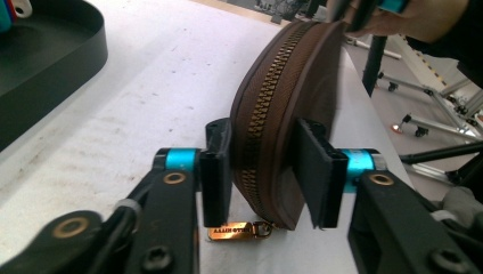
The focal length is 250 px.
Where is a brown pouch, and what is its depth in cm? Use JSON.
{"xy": [287, 90], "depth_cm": 9.2}
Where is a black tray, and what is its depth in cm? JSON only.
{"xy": [52, 43], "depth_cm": 22.3}
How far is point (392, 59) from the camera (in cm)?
252.7
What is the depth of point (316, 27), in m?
0.110
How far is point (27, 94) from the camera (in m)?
0.146
